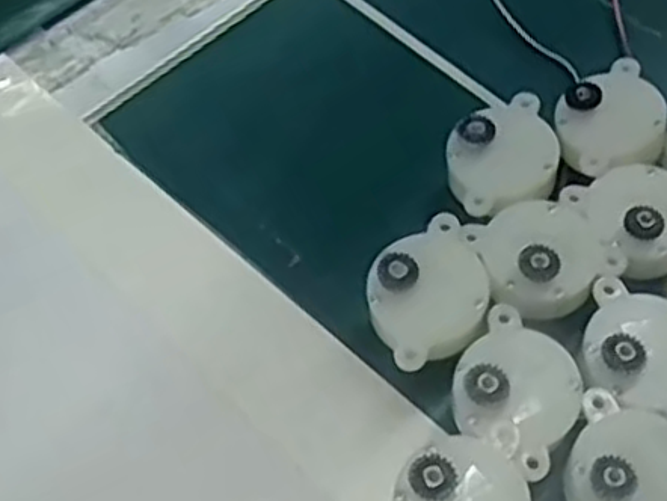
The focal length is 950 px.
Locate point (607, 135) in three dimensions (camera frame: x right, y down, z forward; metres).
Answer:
(0.080, -0.034, 0.274)

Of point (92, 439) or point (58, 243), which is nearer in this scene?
point (92, 439)

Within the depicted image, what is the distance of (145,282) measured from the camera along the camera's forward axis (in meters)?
0.281

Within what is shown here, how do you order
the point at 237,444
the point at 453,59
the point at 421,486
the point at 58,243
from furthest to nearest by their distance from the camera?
the point at 453,59 > the point at 58,243 > the point at 237,444 > the point at 421,486

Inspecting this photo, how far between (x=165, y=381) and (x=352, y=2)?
0.152 meters

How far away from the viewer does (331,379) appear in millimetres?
266

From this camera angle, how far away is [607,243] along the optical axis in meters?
0.256

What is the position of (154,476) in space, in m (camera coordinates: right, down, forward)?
(-0.047, 0.059, 0.253)

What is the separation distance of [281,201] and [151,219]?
3.9 centimetres

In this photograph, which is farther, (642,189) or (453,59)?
(453,59)

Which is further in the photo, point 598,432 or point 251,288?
point 251,288

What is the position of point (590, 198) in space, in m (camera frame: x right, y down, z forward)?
(0.073, -0.015, 0.265)

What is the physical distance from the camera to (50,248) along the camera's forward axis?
0.942 feet

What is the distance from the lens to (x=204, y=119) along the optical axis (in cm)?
31.4

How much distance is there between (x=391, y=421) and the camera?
0.259 metres

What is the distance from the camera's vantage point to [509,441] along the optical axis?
0.744ft

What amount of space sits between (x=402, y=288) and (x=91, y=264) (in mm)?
95

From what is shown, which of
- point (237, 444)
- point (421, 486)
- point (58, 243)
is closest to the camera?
point (421, 486)

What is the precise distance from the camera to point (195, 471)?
0.254m

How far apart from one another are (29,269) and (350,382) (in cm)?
10.0

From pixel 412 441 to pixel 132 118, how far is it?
140 millimetres

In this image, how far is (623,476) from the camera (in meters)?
0.218

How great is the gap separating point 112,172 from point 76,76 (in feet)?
0.135
